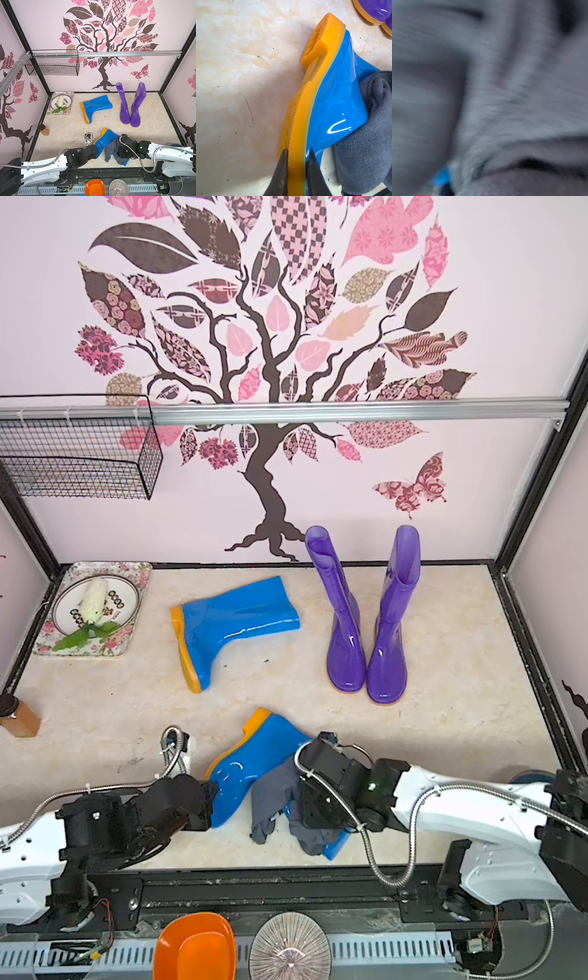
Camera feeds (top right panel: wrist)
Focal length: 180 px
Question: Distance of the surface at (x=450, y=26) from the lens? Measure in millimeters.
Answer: About 66 millimeters.

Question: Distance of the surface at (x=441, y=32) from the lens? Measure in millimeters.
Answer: About 66 millimeters.

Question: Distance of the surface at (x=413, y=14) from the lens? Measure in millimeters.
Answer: About 65 millimeters.

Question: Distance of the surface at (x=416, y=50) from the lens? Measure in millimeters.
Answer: About 65 millimeters.

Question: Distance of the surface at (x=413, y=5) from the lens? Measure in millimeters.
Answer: About 67 millimeters.

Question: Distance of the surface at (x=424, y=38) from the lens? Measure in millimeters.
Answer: About 65 millimeters.

